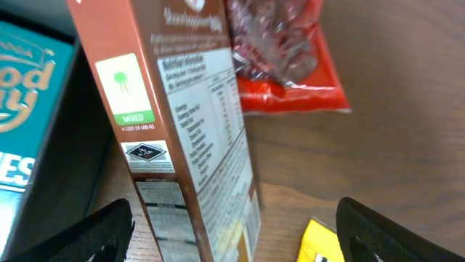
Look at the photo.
Operator: How far must the arm move sideways so the gripper is aligned with the brown biscuit-stick box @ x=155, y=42?
A: 0.021 m right
B: 0.021 m left
Robot: B
Operator: The brown biscuit-stick box: does the gripper go up or down in its camera picture to point straight at it?
A: down
B: up
Robot: B
